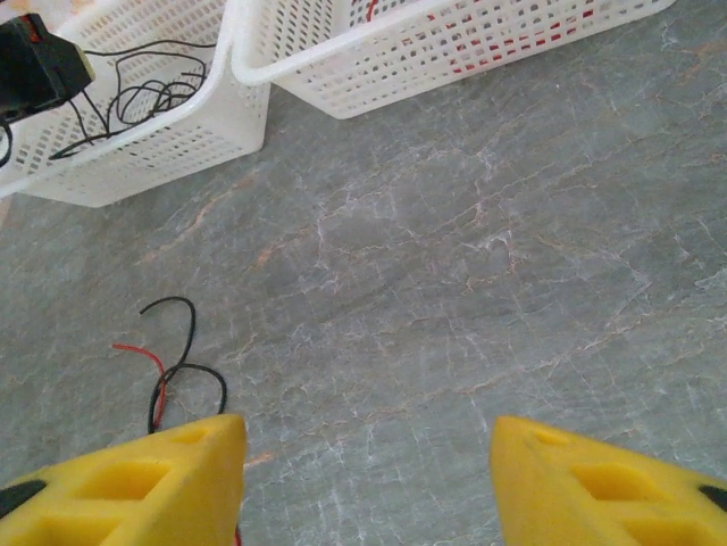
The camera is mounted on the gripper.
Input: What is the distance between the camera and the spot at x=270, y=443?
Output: 13.0 inches
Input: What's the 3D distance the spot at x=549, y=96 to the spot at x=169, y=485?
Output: 13.8 inches
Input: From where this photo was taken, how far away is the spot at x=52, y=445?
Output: 17.5 inches
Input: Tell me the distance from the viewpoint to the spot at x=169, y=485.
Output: 2.5 inches
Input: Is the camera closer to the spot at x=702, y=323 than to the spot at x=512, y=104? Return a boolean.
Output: True
